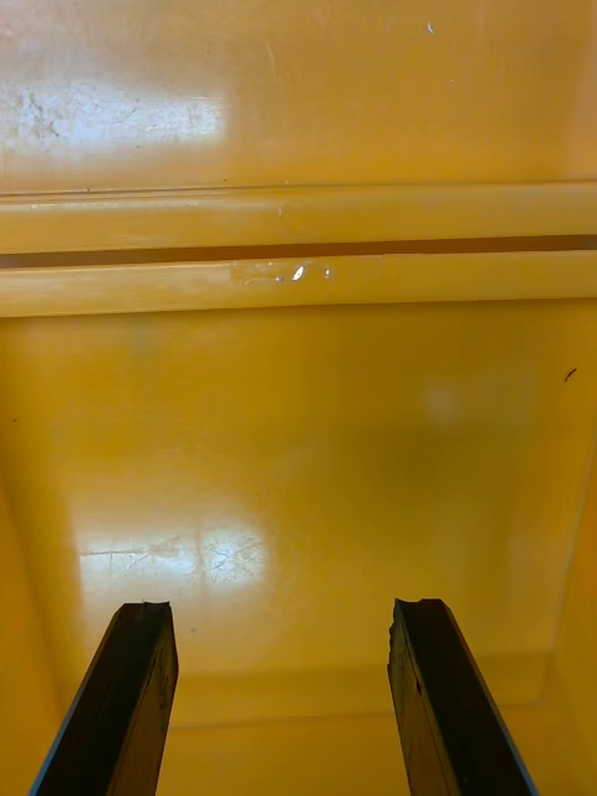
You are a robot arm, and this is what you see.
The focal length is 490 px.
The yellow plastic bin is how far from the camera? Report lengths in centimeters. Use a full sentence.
The distance from the camera to the yellow plastic bin is 15.4cm.
